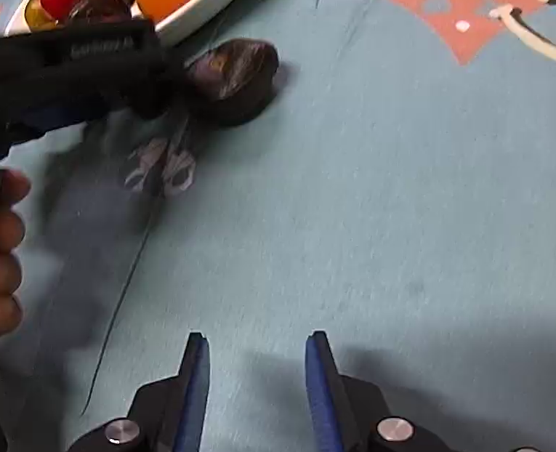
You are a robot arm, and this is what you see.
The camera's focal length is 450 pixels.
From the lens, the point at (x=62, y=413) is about 0.167 m away.
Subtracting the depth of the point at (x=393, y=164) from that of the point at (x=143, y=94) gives 0.041 m.
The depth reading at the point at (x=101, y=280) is 0.192 m.
